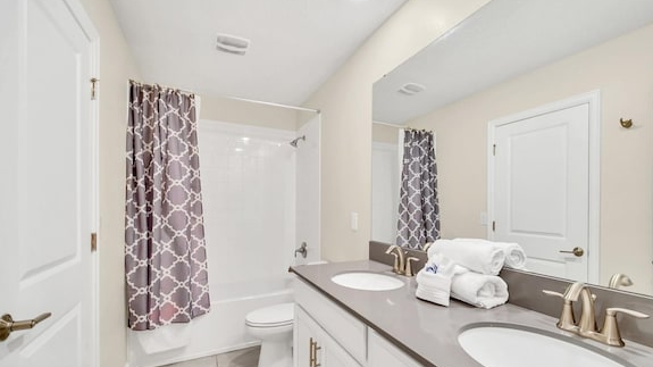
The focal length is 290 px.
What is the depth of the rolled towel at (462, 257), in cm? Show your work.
Edge pixels: (429, 247), (504, 262)
Actual size ≈ 29.3 cm
Apparent size = √((504 − 429)² + (262 − 247)²) = 76 px
Distance = focal length × actual size ÷ apparent size = 290 × 29.3 ÷ 76 = 111.8 cm
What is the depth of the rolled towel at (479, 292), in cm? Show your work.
Edge pixels: (451, 285), (509, 295)
Actual size ≈ 21.3 cm
Apparent size = √((509 − 451)² + (295 − 285)²) = 59 px
Distance = focal length × actual size ÷ apparent size = 290 × 21.3 ÷ 59 = 104.7 cm
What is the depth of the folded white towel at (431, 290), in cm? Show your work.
Edge pixels: (415, 281), (450, 290)
Actual size ≈ 13.7 cm
Apparent size = √((450 − 415)² + (290 − 281)²) = 36 px
Distance = focal length × actual size ÷ apparent size = 290 × 13.7 ÷ 36 = 110.4 cm
